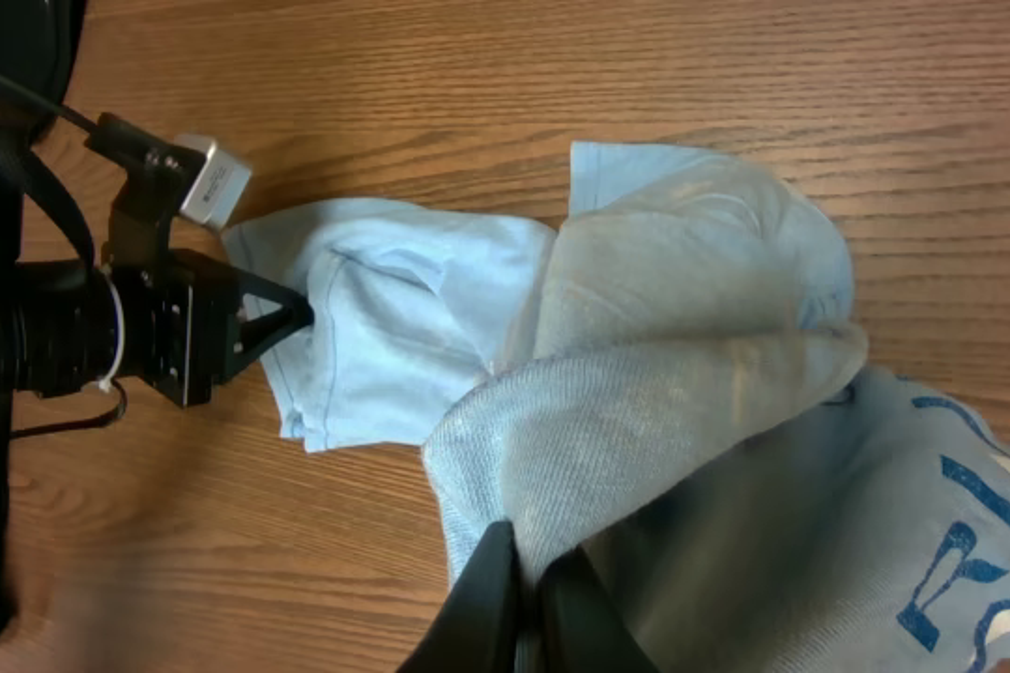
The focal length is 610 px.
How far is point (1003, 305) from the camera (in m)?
0.270
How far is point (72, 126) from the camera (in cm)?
47.1
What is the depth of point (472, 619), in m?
0.063
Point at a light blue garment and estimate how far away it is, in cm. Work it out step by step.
Pixel: (418, 279)
Endpoints: (385, 201), (403, 442)
Span in the image = √((403 - 385)² + (442 - 201)²) = 242 px
True span ≈ 14.8 cm
Distance from the camera = focal length × true span / span in the image = 610 × 14.8 / 242 = 37.3 cm
